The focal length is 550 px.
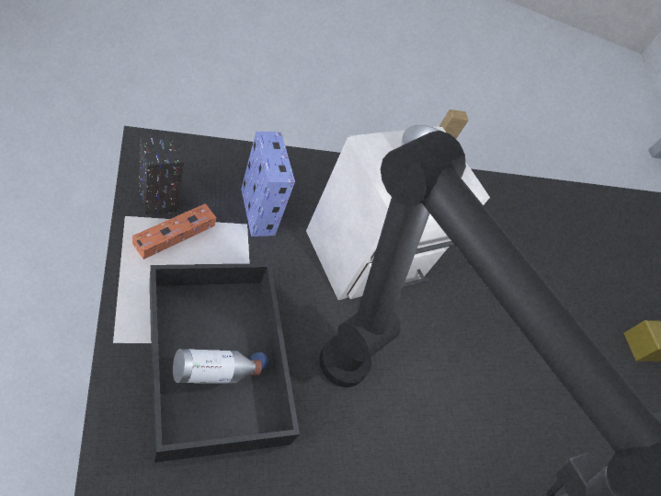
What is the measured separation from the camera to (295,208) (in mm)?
1447

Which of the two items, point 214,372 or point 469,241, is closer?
point 469,241

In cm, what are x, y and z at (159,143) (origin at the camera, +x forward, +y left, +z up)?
(119.8, 37.6, 23.0)

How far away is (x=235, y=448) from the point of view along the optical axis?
3.411 feet

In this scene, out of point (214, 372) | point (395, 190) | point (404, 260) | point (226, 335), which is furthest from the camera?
point (226, 335)

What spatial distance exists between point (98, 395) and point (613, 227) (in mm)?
1581

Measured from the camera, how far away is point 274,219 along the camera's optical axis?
4.320ft

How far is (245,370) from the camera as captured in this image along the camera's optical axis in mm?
1078

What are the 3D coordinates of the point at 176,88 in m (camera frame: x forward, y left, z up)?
(2.583, 0.733, 0.754)

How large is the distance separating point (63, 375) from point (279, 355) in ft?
3.15

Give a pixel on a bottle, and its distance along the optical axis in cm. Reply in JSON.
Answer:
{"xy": [212, 366], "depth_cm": 103.5}

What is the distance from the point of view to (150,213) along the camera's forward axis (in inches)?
51.03

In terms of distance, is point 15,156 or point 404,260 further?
point 15,156

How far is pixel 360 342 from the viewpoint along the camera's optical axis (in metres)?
1.06

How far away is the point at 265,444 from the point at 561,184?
1.32 meters

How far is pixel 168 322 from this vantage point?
116.4 cm

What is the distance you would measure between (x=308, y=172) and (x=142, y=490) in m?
0.89

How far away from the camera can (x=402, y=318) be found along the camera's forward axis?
1351 mm

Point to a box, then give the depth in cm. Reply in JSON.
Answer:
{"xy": [267, 183], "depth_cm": 120.1}
